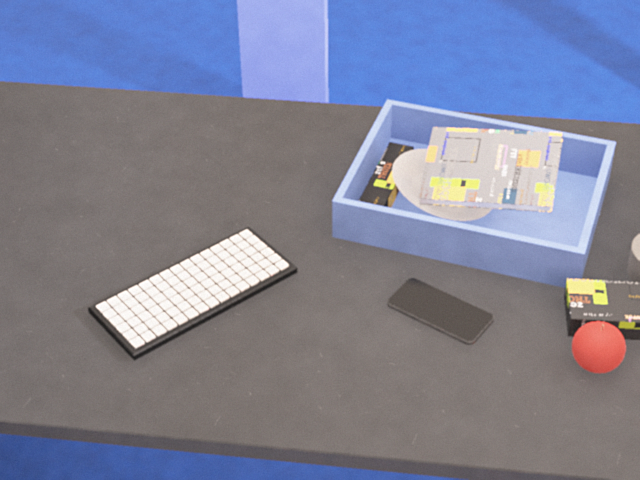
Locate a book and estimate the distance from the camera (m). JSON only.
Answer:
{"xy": [491, 169], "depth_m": 1.967}

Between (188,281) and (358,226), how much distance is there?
0.286 metres

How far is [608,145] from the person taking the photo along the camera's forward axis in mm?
2042

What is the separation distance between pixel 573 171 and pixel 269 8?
136.4 centimetres

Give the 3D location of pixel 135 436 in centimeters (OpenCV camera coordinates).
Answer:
(-25.3, 27.0, 168.0)

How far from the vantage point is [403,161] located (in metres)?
2.049

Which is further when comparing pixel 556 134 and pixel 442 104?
pixel 442 104

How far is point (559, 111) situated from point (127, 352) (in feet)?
6.912

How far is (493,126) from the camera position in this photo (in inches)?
82.59

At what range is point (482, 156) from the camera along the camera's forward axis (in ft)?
6.514

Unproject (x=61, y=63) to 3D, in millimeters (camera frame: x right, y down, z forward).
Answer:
(-802, -548, 3797)

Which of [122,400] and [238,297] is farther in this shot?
[238,297]

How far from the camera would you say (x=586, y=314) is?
5.874 feet

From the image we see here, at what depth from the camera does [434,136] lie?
6.658 ft

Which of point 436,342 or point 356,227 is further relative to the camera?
point 356,227

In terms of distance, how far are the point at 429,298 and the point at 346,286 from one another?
131 millimetres

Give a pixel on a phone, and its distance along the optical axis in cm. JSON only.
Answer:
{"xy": [440, 311], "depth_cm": 184.1}

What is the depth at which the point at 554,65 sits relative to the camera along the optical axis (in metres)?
3.759

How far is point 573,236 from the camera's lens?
1.977 m
